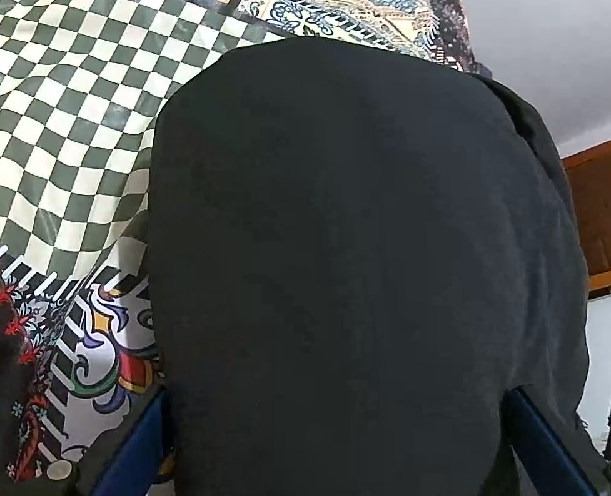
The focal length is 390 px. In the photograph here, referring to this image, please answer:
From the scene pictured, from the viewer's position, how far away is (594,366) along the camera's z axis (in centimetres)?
96.1

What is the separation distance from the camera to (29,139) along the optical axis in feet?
0.489

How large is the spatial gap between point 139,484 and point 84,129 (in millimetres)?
171

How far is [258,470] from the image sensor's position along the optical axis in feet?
0.281

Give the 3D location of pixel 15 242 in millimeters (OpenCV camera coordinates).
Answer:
(-128, -6, 134)

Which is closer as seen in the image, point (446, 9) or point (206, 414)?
point (206, 414)

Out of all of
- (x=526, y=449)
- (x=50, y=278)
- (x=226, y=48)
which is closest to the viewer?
(x=526, y=449)

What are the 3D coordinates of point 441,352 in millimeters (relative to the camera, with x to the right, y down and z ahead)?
(38, 29, 100)

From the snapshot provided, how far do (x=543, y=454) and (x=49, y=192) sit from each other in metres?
0.216

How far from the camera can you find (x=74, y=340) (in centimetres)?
11.9

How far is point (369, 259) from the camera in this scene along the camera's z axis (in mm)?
107

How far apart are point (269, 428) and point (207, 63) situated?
205 mm

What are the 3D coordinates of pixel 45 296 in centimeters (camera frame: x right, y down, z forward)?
(-11.5, 1.8, 13.9)

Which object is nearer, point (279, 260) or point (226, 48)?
point (279, 260)

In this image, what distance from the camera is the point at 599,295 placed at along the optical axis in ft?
3.339

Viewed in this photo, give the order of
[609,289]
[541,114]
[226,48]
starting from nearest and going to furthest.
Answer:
[226,48], [609,289], [541,114]

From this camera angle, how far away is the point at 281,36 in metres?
0.230

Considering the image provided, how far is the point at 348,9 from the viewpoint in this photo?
13.93 inches

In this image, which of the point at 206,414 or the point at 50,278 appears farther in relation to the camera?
the point at 50,278

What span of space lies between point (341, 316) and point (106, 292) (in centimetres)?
8.8

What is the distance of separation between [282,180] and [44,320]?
116 mm

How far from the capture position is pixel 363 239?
0.356 feet

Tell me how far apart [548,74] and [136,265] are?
1.886 meters
